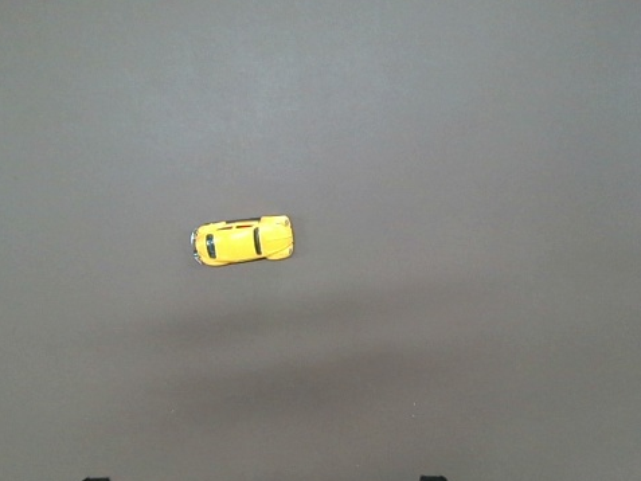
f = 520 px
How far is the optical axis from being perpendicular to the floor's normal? Roughly 82°.
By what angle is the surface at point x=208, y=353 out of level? Roughly 0°.
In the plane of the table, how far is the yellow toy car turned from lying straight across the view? Roughly 4°.
